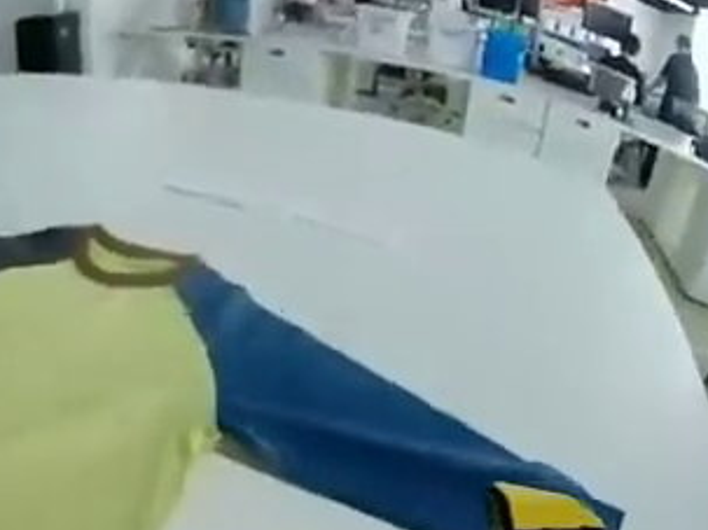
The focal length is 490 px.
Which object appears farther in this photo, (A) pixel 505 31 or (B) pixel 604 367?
(A) pixel 505 31

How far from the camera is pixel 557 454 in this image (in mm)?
352

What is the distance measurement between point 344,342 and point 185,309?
0.464ft

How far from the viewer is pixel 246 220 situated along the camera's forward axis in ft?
1.895

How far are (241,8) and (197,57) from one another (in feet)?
4.625

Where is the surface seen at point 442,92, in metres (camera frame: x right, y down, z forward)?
(0.954, -1.660, 4.651)

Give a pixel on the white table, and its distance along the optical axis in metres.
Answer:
(393, 250), 0.575 metres

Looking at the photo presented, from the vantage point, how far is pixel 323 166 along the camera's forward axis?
77.4cm

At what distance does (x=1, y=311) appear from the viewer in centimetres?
35.1

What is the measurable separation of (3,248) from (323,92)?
2.290 m

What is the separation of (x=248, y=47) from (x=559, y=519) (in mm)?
2581

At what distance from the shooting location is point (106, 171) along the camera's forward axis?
64.7cm

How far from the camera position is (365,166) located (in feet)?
2.640

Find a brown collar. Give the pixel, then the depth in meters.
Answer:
[132, 257], 0.455 meters

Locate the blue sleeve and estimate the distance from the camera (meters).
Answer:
(358, 428), 0.334 meters

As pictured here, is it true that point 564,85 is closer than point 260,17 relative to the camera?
No

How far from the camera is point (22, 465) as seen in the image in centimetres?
23.8

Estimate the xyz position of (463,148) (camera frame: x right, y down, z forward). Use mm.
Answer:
(239, -237, 1002)

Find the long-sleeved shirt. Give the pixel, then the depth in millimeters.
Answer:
(8, 416), 265 millimeters

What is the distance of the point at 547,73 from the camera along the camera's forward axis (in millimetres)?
2956

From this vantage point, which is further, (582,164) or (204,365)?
(582,164)
